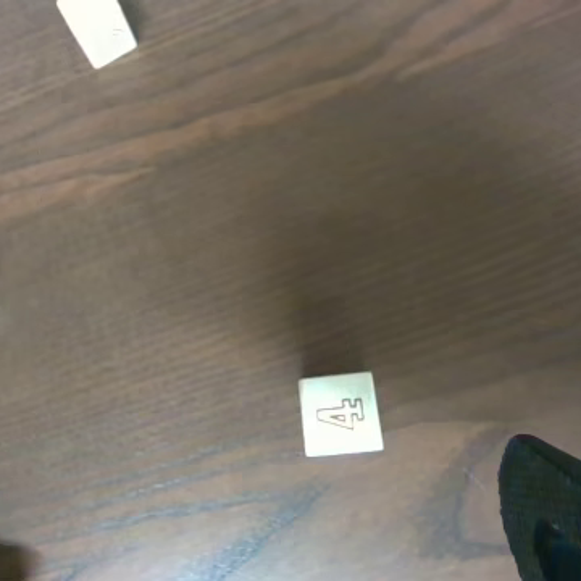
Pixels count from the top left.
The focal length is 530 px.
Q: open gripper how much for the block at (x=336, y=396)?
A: Probably around 1.1 inches.
